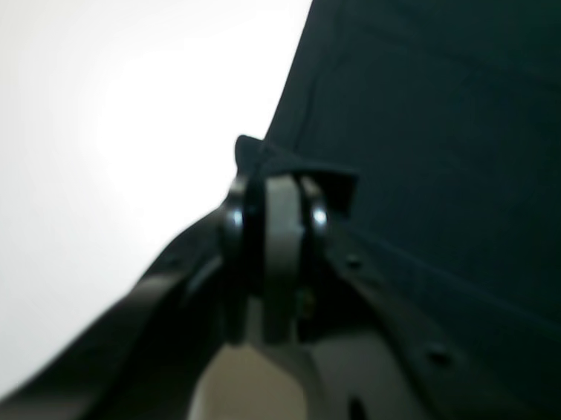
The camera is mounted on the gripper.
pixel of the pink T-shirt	not found
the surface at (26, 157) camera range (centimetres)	24.5
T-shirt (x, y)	(522, 142)
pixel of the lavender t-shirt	lavender t-shirt not visible
